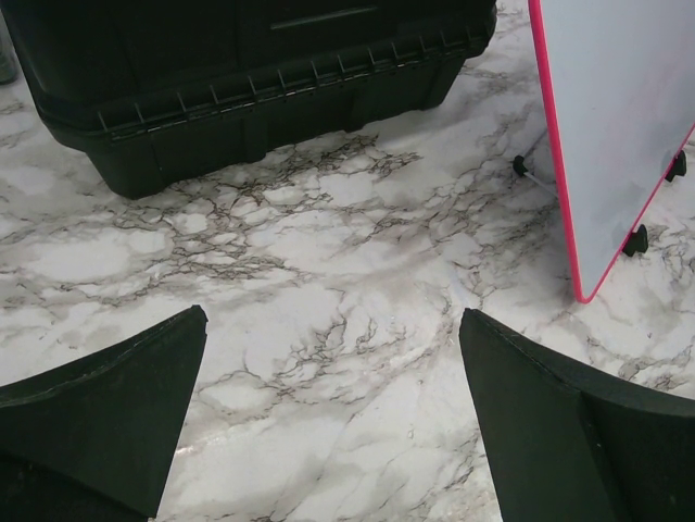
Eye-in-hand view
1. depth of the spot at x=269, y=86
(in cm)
approximately 34.2 centimetres
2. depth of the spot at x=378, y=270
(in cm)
approximately 41.2 centimetres
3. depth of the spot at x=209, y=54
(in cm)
approximately 30.4 centimetres
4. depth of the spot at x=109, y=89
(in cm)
approximately 28.8 centimetres
